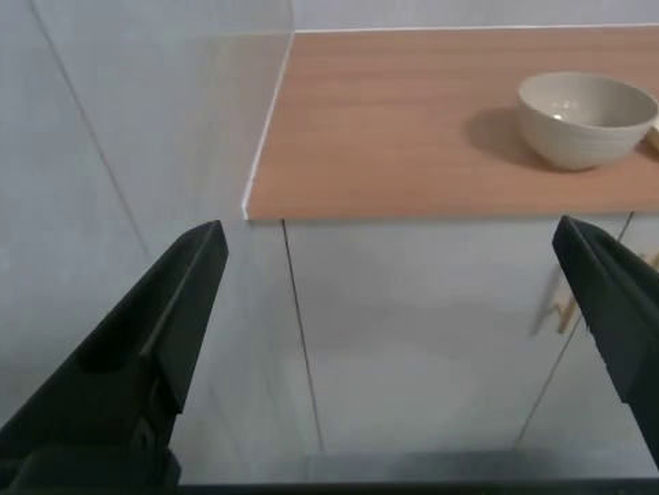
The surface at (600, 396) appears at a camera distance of 31.2 in.
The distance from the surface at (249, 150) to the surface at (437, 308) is 12.3 in.
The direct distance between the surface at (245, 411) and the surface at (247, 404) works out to 0.3 in.
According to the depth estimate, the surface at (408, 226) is 18.8 in from the camera.
